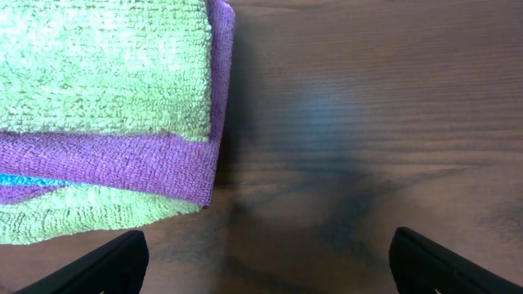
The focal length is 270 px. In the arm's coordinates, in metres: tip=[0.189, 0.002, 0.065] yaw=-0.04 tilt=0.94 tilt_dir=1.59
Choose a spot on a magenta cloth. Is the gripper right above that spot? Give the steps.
Magenta cloth: pixel (158, 164)
Going straight down, the gripper lands at: (271, 260)
Offset right in the picture ≈ -0.052 m
Offset up in the picture ≈ 0.038 m
Picture right, in the arm's axes = (cos(yaw), sin(yaw)) = (cos(-0.04), sin(-0.04)) = (0.999, -0.040)
Picture up, in the arm's axes = (-sin(yaw), cos(yaw)) = (0.040, 0.999)
Move = offset right × picture right + offset up × picture up = -0.052 × (0.999, -0.040) + 0.038 × (0.040, 0.999) = (-0.050, 0.040) m
Target = tip + move = (0.189, 0.002) + (-0.050, 0.040) = (0.139, 0.042) m
Distance to move = √((-0.050)² + 0.040²) = 0.064 m
Lined up (within 0.02 m)? 0.064 ≥ 0.02, so no
